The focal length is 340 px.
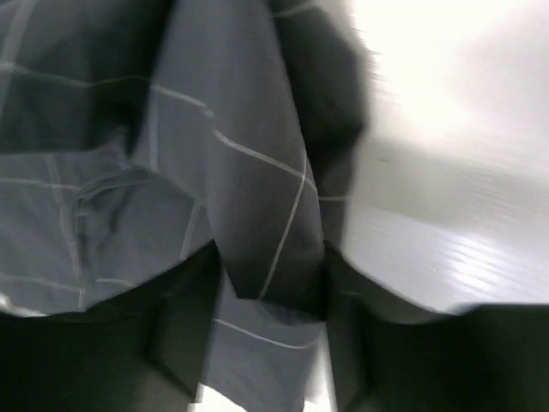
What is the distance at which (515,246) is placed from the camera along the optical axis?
15.1 centimetres

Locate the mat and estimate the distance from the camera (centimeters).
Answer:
[256, 172], 11.5 centimeters

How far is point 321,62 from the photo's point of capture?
14.0 cm

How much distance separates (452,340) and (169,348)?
0.215 feet

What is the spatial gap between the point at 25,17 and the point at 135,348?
0.142 meters

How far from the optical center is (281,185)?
0.383ft

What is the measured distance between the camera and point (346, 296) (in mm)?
83

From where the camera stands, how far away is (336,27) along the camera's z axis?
0.462 ft

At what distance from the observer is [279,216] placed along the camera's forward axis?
0.384 feet

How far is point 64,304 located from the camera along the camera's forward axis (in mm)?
276

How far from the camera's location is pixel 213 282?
0.418 ft

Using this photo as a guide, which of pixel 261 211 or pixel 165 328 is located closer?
pixel 165 328

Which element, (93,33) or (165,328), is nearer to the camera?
(165,328)

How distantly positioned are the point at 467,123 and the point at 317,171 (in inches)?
2.62

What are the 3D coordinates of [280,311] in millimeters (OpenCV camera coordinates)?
(0, 41, 127)

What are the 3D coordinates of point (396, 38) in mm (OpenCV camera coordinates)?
(47, -68, 138)

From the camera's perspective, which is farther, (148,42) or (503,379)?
(148,42)

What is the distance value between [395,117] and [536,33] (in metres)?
0.056
